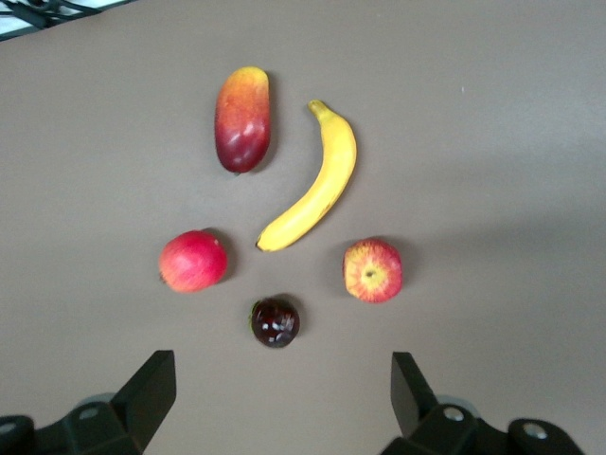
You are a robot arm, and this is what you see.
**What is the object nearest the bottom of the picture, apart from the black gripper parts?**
It is a small, round, shiny fruit that is dark purple, almost black.

**How far would I have to move to get from the oblong red-yellow mango at column 243, row 118 to the point at column 194, row 261 in a straight line? Give it in cm. Number only.**
17.3

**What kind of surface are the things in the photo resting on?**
A plain grey flat surface

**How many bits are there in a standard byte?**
Eight bits

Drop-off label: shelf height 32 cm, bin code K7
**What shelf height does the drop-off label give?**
The label gives a shelf height of 32 cm.

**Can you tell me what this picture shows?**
Five pieces of fruit, including a banana and an apple, are spread out on a grey surface, with two black gripper fingers at the bottom edge.

